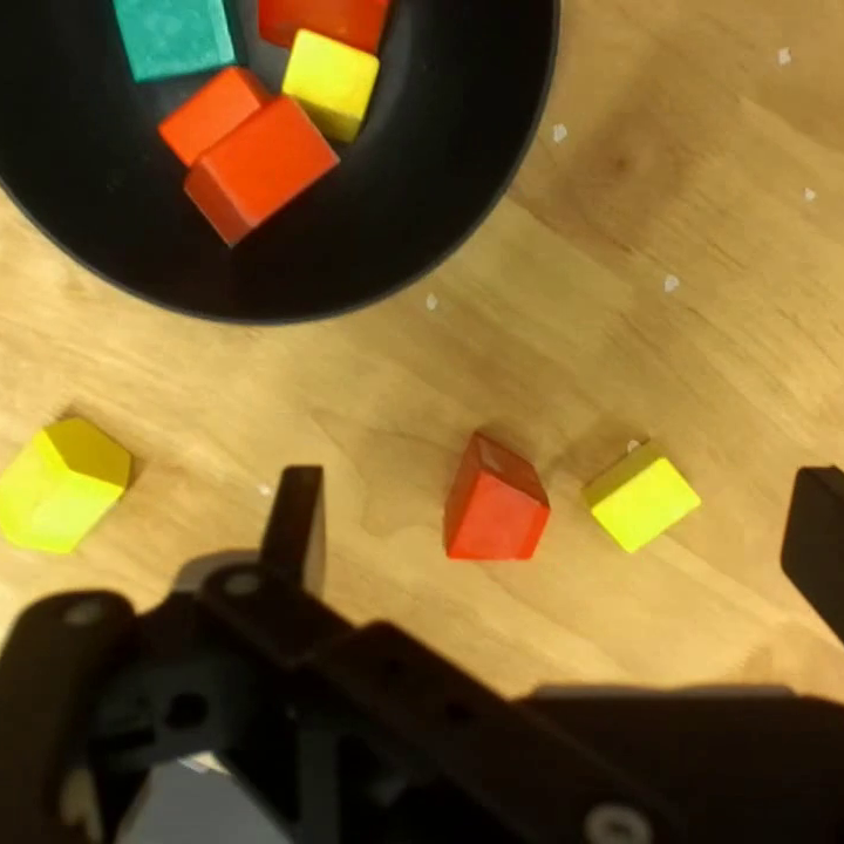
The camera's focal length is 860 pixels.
> If a horizontal line swept up the image from its bottom edge, which would it touch first, the orange block at (273,156) or the red block at (497,508)?
the red block
> If each object's y is its pixel distance from the top edge of the image, which is farther from zero, the yellow block at (60,488) or the orange block at (273,156)?
the yellow block
> If this photo were mirrored by mistake, on which side of the orange block at (273,156) would the yellow block at (60,488) appear, left or right?
right
> Suppose the yellow block at (60,488) moved straight down the image without any sideways drift. Would it end up in the left half of the frame?
yes
> Between the claim that the orange block at (273,156) is further left than the red block at (497,508) and the claim that the red block at (497,508) is further left than the orange block at (273,156), which is correct, the first claim or the second claim?
the first claim
